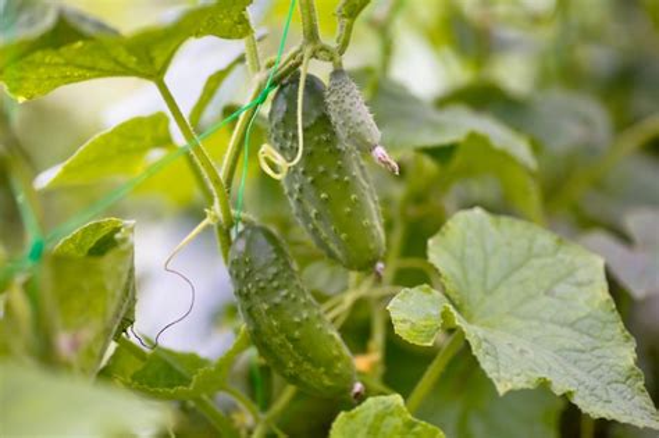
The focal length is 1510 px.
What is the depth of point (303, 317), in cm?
67.7
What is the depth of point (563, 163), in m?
1.163
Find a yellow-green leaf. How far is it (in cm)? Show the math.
Pixel: (111, 153)
Opposite edges: (38, 187), (168, 124)
Span in the image = sqrt((168 - 38)^2 + (187 - 124)^2) = 144 px
Actual span ≈ 7.4 cm
Distance = focal length * actual span / span in the image = 1510 * 7.4 / 144 = 77.6 cm
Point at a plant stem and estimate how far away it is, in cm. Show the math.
Pixel: (203, 168)
Opposite edges: (161, 79), (227, 259)
Span in the image = sqrt((227 - 161)^2 + (259 - 79)^2) = 192 px
Actual span ≈ 8.4 cm
Distance = focal length * actual span / span in the image = 1510 * 8.4 / 192 = 66.1 cm
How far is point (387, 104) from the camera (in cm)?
88.3
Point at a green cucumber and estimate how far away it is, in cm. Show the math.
Pixel: (327, 180)
Opposite edges: (284, 82), (366, 269)
Span in the image = sqrt((366 - 284)^2 + (269 - 82)^2) = 204 px
Actual span ≈ 9.3 cm
Distance = focal length * actual span / span in the image = 1510 * 9.3 / 204 = 68.8 cm
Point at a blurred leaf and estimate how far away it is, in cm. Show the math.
Pixel: (460, 143)
Opposite edges: (358, 77), (541, 193)
Span in the image = sqrt((541 - 358)^2 + (193 - 77)^2) = 217 px
Actual span ≈ 12.5 cm
Distance = focal length * actual span / span in the image = 1510 * 12.5 / 217 = 87.0 cm
